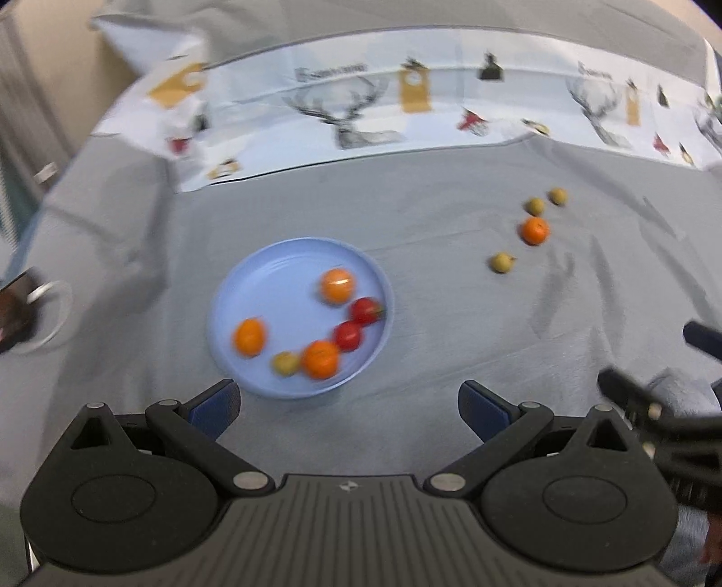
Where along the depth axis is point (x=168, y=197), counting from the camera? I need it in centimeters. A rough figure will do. Looks like 43 centimeters.
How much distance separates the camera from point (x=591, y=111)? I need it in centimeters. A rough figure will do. 53 centimeters, roughly.
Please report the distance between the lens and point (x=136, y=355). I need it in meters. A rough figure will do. That's 0.31 meters.
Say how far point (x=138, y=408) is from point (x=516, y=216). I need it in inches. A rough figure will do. Around 20 inches.
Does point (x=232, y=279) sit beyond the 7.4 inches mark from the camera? Yes.
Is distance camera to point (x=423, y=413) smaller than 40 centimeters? Yes.
